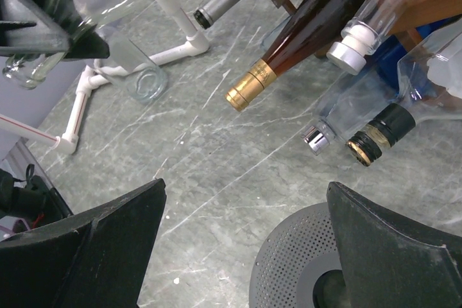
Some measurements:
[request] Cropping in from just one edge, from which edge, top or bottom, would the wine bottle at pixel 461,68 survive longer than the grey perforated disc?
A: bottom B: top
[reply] A
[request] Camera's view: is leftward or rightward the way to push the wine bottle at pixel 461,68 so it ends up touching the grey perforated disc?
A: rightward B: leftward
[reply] B
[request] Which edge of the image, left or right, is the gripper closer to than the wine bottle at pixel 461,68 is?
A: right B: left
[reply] B
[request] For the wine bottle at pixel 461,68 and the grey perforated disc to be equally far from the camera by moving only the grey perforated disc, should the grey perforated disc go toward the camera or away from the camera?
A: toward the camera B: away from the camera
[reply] A
